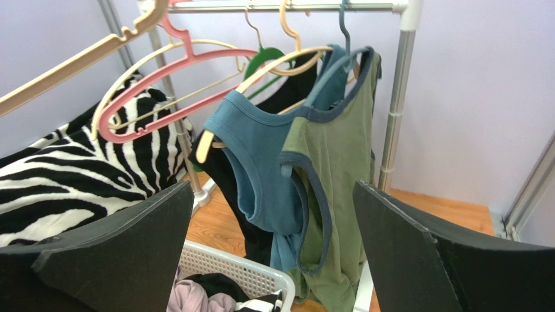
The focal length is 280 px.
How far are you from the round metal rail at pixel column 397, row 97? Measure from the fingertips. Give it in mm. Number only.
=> 363
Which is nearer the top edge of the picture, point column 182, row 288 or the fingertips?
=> the fingertips
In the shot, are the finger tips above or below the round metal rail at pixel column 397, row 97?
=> below
